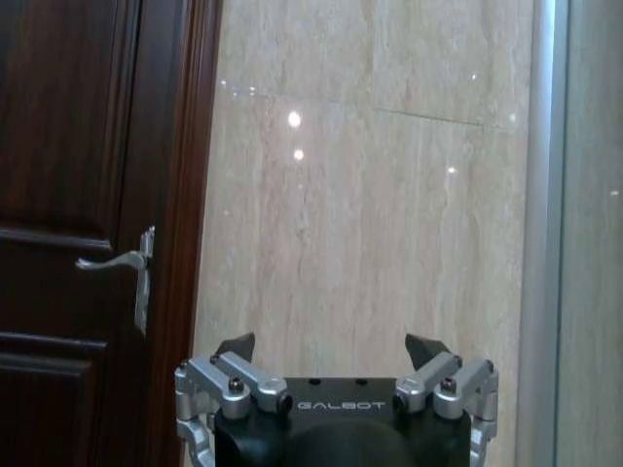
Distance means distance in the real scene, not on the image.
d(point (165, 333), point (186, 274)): 7.2 cm
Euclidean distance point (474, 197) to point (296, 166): 30.0 cm
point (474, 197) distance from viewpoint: 52.4 cm
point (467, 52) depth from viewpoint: 53.2 cm
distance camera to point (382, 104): 52.1 cm
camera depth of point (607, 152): 53.0 cm
